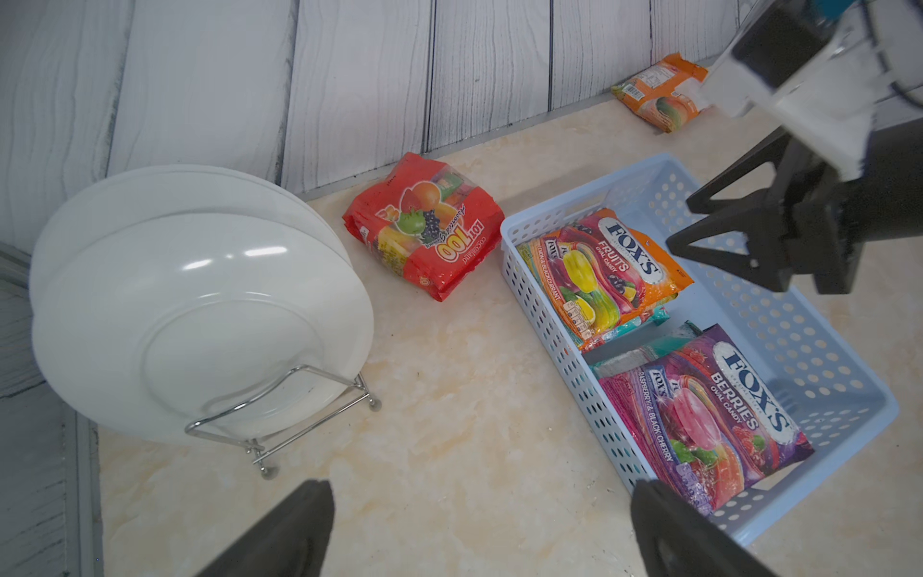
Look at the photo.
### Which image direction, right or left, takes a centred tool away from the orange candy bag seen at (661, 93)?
left

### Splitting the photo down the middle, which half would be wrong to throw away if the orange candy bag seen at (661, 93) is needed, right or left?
right

